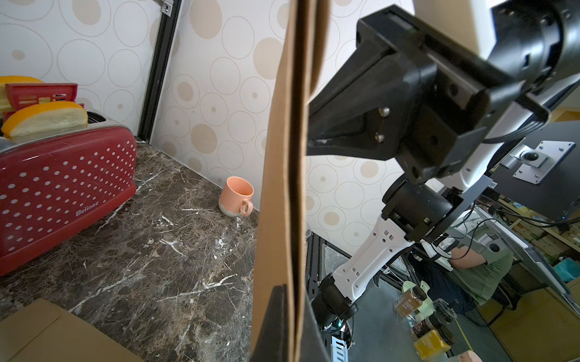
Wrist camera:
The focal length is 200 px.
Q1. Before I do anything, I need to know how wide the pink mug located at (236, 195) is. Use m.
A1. 0.101 metres

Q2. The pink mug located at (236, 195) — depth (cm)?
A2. 59.7 centimetres

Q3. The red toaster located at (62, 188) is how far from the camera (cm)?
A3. 32.3 centimetres

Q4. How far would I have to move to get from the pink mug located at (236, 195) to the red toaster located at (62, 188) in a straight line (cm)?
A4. 34.7 centimetres

